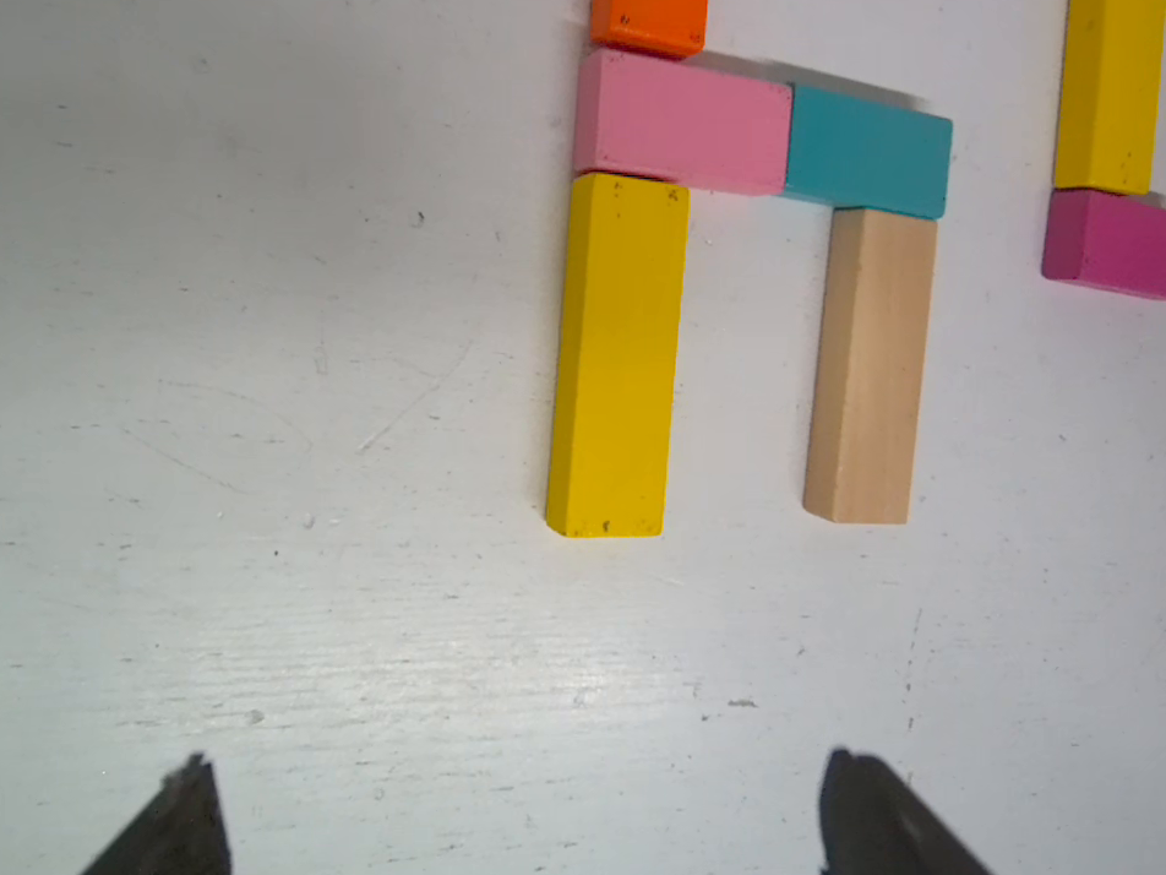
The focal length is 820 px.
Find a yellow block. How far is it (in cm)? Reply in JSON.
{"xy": [628, 218], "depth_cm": 21.3}
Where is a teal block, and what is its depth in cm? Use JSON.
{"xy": [865, 152], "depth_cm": 23.8}
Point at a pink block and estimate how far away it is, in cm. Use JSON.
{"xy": [669, 121], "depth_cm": 21.5}
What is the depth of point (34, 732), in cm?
18.7
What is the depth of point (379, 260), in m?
0.21
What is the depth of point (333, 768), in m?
0.21
